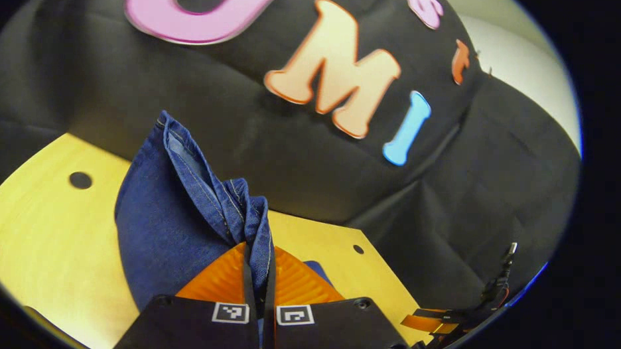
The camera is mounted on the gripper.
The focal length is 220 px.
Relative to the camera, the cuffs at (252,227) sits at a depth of 13.5 cm.
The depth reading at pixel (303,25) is 31.2 cm.
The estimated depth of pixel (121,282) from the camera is 16.8 cm.
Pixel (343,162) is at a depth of 55.1 cm.
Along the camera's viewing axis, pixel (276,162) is 48.6 cm out.
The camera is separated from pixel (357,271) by 55.5 cm.
